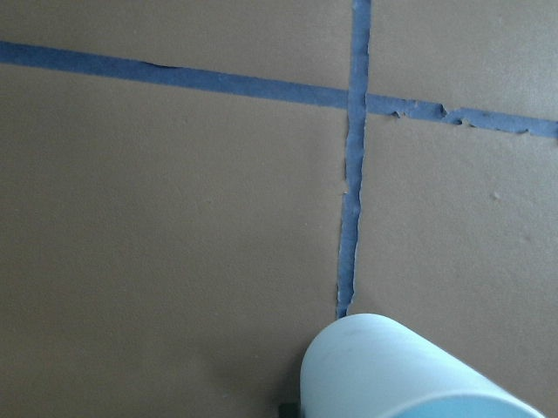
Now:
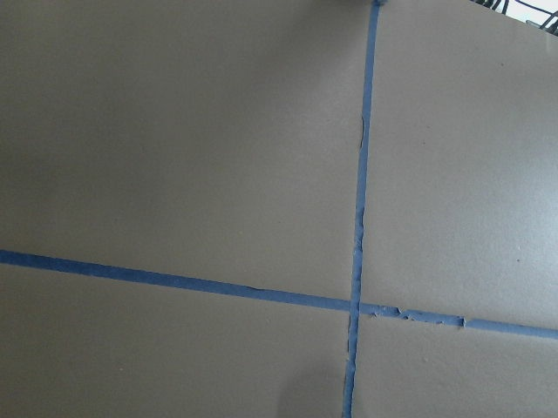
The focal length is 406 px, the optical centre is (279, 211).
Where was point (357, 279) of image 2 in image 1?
[360, 51]
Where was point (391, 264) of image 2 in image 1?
[429, 26]
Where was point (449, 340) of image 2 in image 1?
[541, 163]
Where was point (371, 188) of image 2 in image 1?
out of view
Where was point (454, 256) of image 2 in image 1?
[550, 15]
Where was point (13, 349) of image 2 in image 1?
out of view
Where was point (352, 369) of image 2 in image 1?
[355, 210]
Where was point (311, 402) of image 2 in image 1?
[277, 266]
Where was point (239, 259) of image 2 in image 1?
[123, 12]
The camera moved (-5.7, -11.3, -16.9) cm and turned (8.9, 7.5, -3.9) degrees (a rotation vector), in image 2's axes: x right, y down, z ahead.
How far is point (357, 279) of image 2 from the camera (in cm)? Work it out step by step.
Same point in image 1: (360, 51)
Lens distortion: small
Without the rotation = (360, 51) rotated by (-8.9, -7.5, 3.9) degrees = (311, 126)
Disparity in y = 126 − 279 = -153 px
Pixels from centre = 126 − 211 = -85 px
Depth = (focal length × move down − pixels from centre × move ahead) / disparity = (406 × (-11.3) − (-85) × (-16.9)) / (-153) = (-4587.8 − 1436.5) / (-153) = -6024.3 / (-153) = 39.4 cm
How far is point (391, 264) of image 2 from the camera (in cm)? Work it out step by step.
Same point in image 1: (429, 26)
Lens distortion: small
Without the rotation = (429, 26) rotated by (-8.9, -7.5, 3.9) degrees = (374, 111)
Disparity in y = 111 − 264 = -153 px
Pixels from centre = 111 − 211 = -100 px
Depth = (focal length × move down − pixels from centre × move ahead) / disparity = (406 × (-11.3) − (-100) × (-16.9)) / (-153) = (-4587.8 − 1690) / (-153) = -6277.8 / (-153) = 41.0 cm
